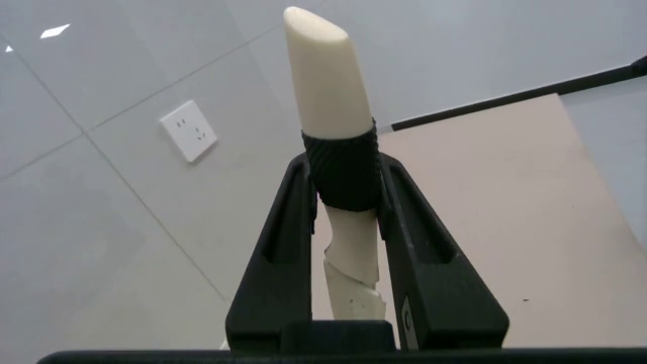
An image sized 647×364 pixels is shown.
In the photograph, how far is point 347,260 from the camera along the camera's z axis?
13.1 centimetres
